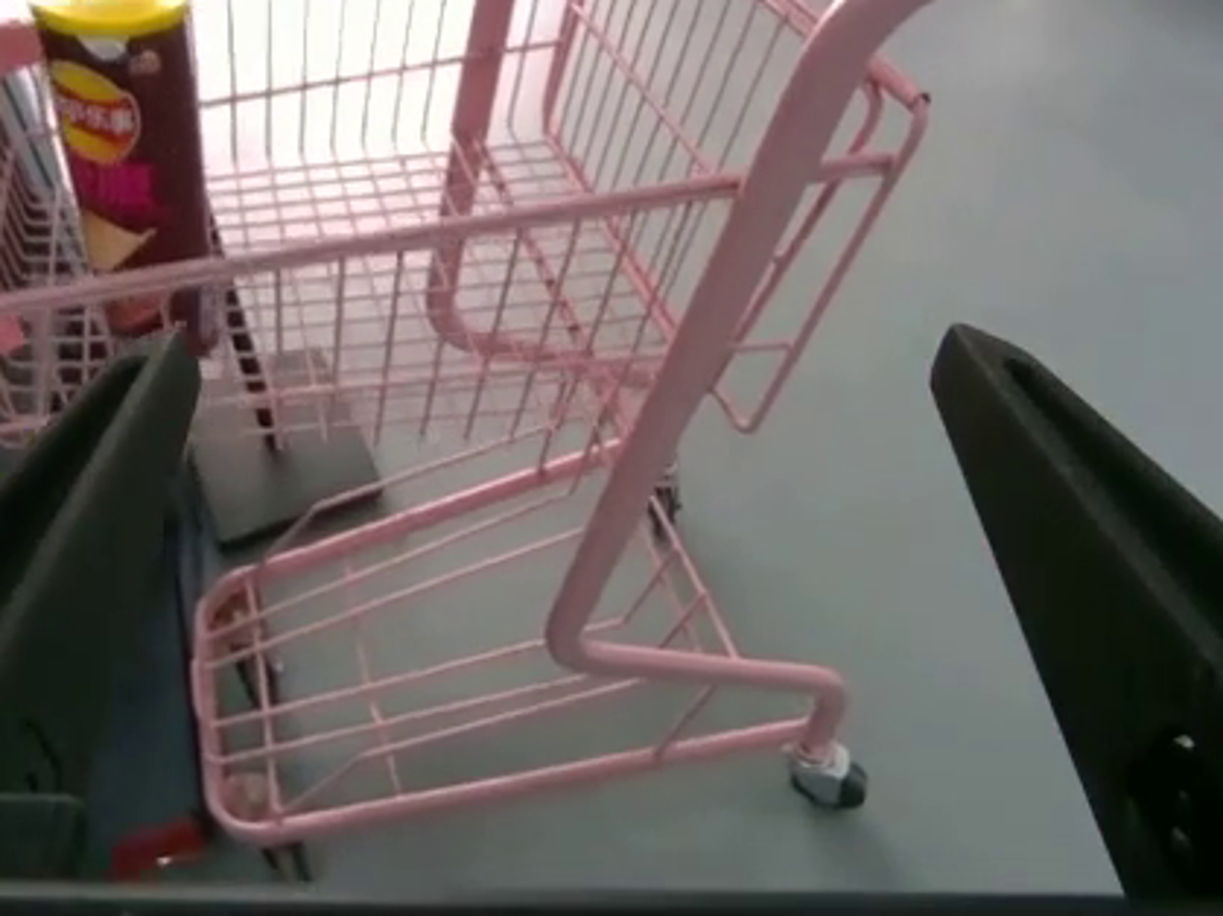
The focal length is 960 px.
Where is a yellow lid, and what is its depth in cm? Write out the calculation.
Pixel: (118, 1)
Endpoints: (48, 0), (185, 0)
Apparent span = 185 − 48 = 137 px
Physical span ≈ 5.8 cm
Distance from the camera = focal length × physical span / apparent span = 960 × 5.8 / 137 = 40.6 cm
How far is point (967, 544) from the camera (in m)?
1.214
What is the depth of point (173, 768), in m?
0.895
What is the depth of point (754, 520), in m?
1.246
